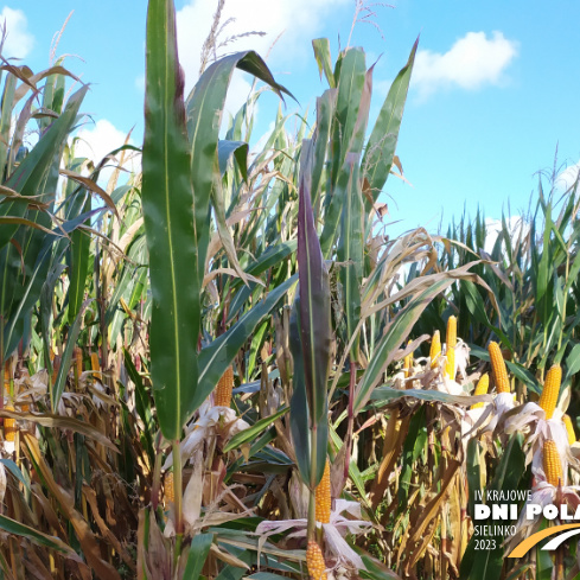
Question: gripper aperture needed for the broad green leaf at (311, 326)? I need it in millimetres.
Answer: Approximately 67 mm

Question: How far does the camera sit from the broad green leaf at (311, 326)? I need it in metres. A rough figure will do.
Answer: Approximately 1.33 m

